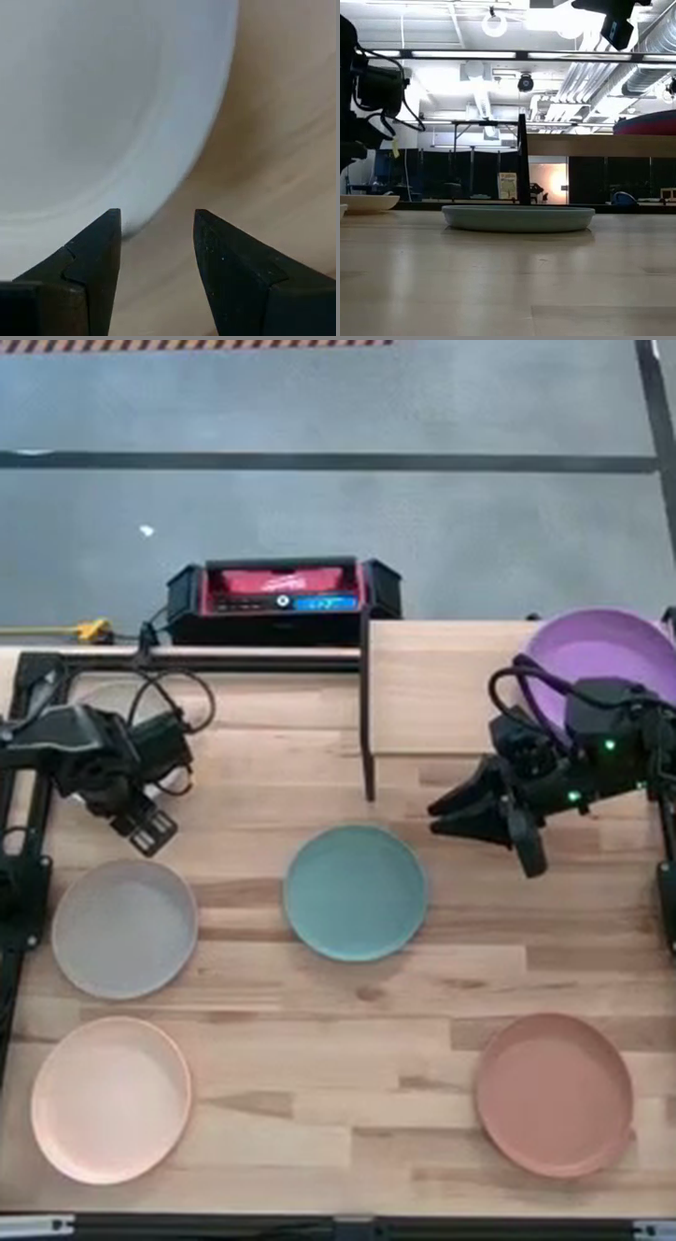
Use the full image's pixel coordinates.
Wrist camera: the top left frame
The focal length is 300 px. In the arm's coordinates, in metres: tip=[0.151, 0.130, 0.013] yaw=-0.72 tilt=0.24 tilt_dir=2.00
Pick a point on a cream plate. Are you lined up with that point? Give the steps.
Cream plate: pixel (19, 111)
Going straight down, the gripper lands at: (169, 198)
Offset right in the image ≈ -0.068 m
Offset up in the image ≈ 0.038 m
Image right, in the arm's axes = (cos(yaw), sin(yaw)) = (cos(-0.72), sin(-0.72)) = (0.752, -0.659)
Image up, in the arm's axes = (-sin(yaw), cos(yaw)) = (0.659, 0.752)
Move = offset right · image right + offset up · image up = -0.068 · (0.752, -0.659) + 0.038 · (0.659, 0.752) = (-0.026, 0.073) m
Target = tip + move = (0.151, 0.130) + (-0.026, 0.073) = (0.125, 0.203) m
Length of the move = √((-0.026)² + 0.073²) = 0.077 m
Lined up (within 0.02 m)? 0.077 ≥ 0.02, so no
